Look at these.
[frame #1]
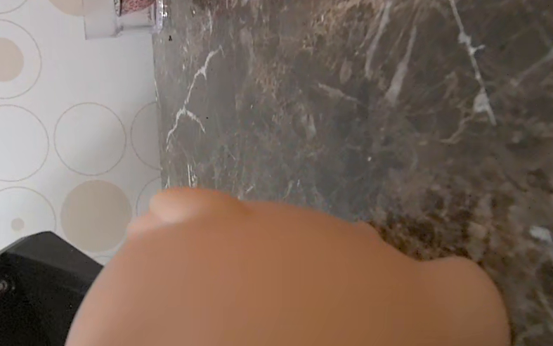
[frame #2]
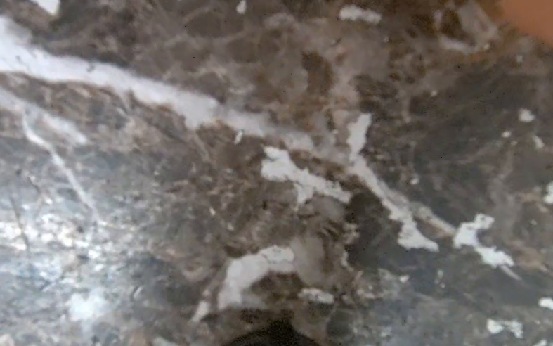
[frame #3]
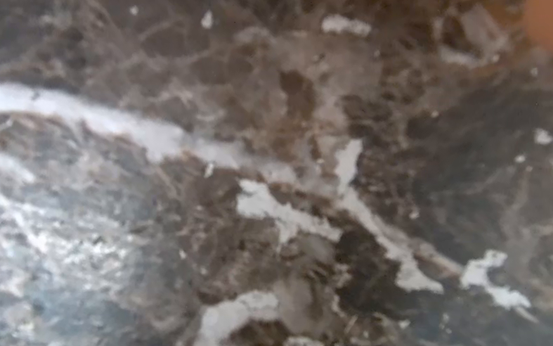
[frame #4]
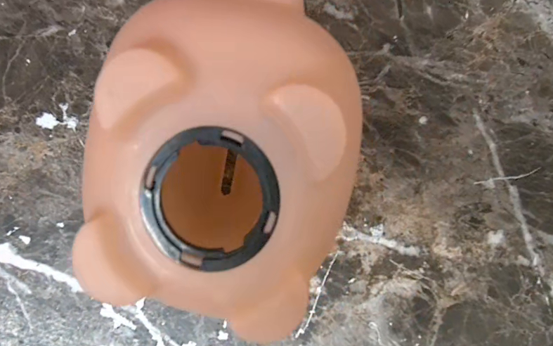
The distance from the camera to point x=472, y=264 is 24.9cm.
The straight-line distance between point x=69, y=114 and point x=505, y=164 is 22.7cm.
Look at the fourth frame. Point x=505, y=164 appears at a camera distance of 25.2cm.
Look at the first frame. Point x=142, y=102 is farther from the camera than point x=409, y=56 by 60.0cm.
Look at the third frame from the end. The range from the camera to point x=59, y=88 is 9.3cm.
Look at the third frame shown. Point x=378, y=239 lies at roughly 8.9cm from the camera.
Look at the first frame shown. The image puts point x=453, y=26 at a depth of 12.5cm.
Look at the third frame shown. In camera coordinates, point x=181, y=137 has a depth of 8.3cm.
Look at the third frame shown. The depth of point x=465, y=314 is 9.4cm.
